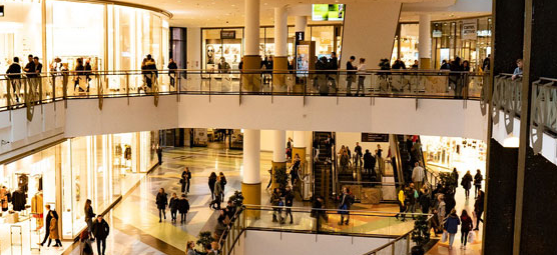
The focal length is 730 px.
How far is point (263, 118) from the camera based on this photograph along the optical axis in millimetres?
20631

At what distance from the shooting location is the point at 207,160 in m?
37.0

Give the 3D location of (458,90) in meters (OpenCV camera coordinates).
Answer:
(4.32, -0.89, 18.69)

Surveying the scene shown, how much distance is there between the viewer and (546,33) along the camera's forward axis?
1092cm

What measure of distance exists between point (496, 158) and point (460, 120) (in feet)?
10.8

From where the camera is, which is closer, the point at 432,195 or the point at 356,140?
the point at 432,195

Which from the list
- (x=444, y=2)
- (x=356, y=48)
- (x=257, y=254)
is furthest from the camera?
(x=444, y=2)

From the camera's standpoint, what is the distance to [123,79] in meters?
19.0

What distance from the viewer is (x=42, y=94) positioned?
1549cm

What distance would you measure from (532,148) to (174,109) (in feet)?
41.0

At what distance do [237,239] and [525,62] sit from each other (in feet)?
36.6

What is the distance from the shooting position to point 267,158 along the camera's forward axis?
3887cm

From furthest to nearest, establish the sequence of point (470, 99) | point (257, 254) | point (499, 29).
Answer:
point (257, 254)
point (470, 99)
point (499, 29)

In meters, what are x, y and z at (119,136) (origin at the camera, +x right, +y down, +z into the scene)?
(-6.10, 0.34, 27.67)

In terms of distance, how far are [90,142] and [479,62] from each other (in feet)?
81.0

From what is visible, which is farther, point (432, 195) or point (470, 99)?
point (432, 195)

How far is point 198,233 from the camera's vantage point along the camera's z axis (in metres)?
21.2

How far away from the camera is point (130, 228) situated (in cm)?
2155

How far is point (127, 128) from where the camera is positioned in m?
19.3

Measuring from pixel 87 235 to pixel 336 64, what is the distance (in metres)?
12.6

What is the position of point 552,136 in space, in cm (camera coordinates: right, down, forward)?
(318, 11, 915)

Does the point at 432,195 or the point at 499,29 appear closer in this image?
the point at 499,29

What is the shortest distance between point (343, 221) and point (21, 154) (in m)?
10.2
